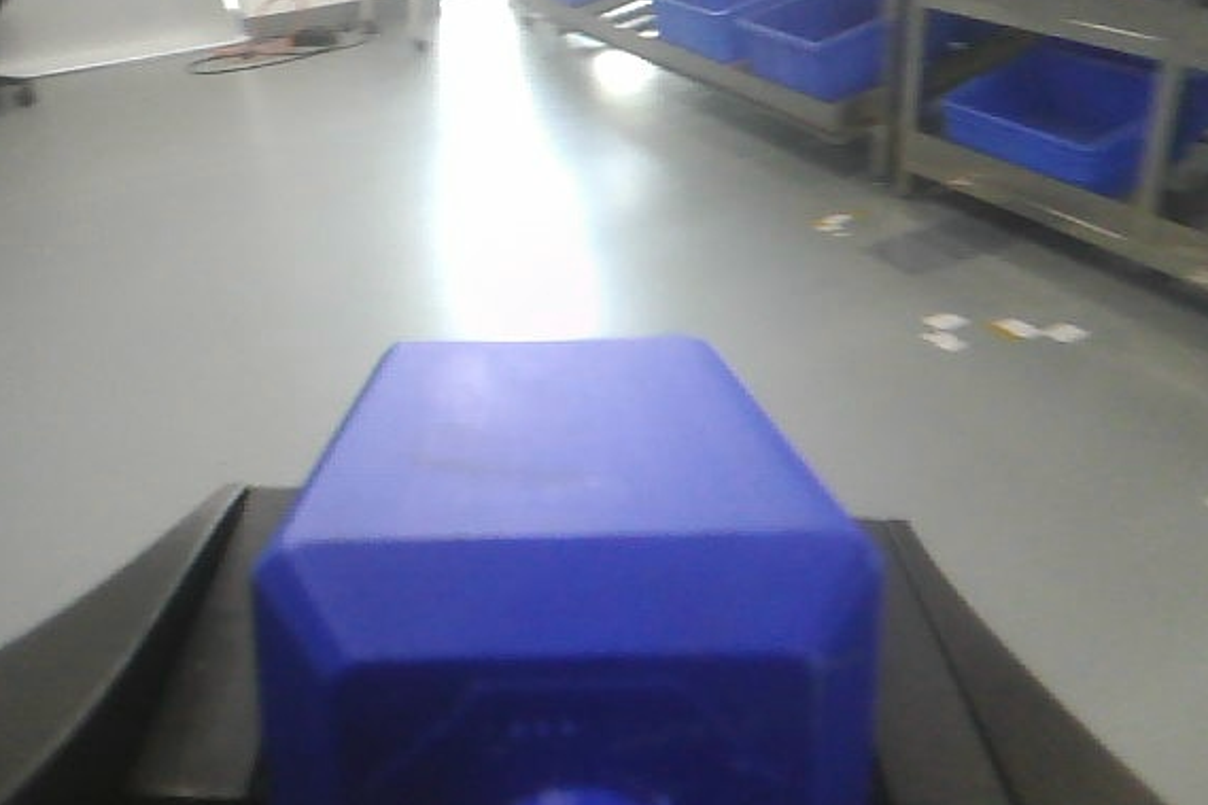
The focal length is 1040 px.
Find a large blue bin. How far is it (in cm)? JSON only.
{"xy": [570, 608], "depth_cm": 7.2}
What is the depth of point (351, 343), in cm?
218.7
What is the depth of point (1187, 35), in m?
1.82
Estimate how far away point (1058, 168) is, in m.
2.16
